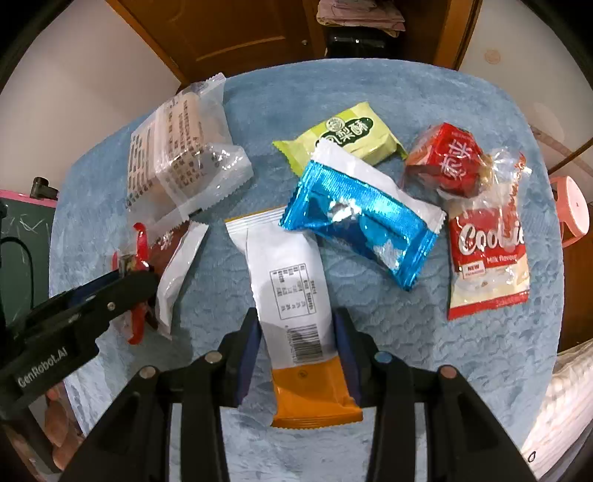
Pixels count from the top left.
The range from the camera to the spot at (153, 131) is 116 millimetres.
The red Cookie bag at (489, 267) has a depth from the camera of 92 millimetres.
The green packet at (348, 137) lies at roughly 112 millimetres from the camera.
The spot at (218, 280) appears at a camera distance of 134 millimetres.
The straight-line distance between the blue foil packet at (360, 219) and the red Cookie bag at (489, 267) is 82 millimetres.
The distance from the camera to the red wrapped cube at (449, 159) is 83 millimetres.
